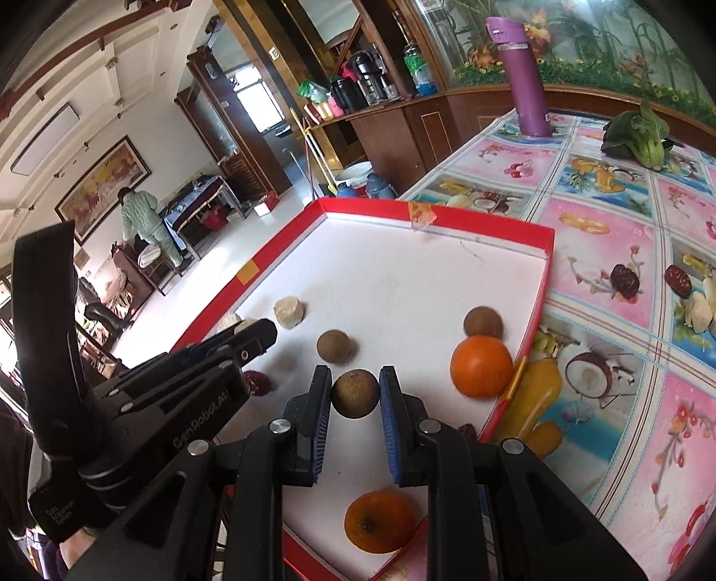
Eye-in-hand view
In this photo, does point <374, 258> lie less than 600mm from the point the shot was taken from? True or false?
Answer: True.
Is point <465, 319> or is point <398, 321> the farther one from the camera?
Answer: Point <398, 321>.
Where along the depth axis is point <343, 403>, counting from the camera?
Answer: 113mm.
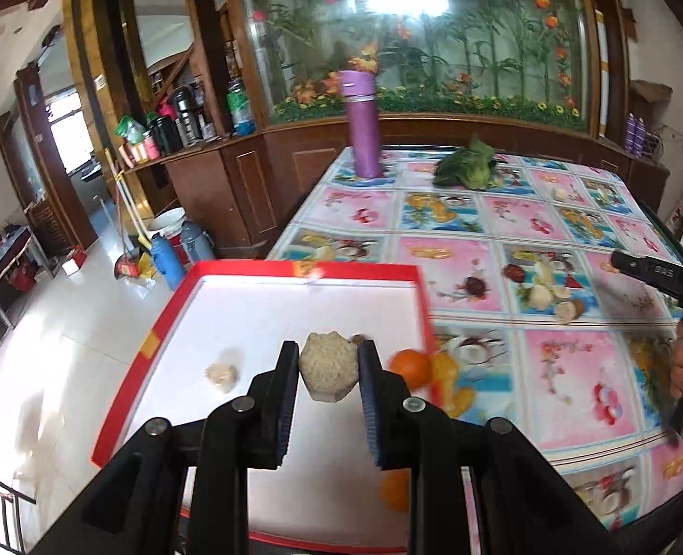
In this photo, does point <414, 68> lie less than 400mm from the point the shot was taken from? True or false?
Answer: False.
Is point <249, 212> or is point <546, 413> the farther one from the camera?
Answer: Point <249, 212>.
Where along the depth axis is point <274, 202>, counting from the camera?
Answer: 1583mm.
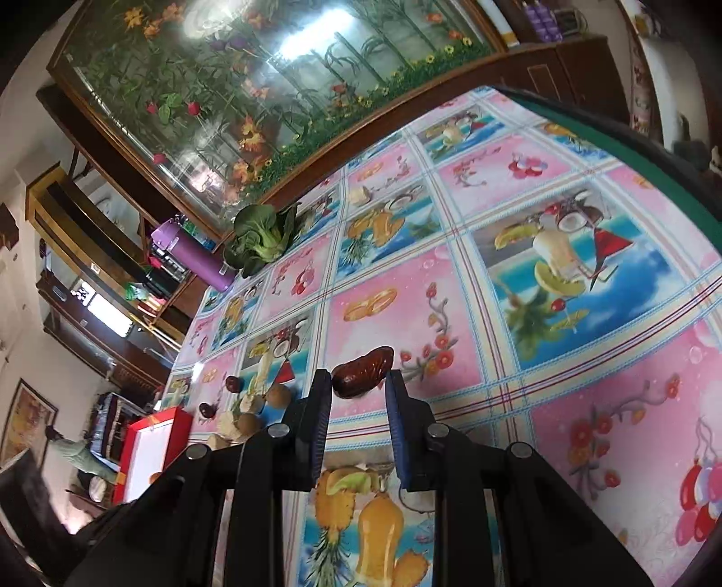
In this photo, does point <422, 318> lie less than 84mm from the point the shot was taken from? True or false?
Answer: False.
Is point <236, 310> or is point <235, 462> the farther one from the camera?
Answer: Point <236, 310>.
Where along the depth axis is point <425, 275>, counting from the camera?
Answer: 216mm.
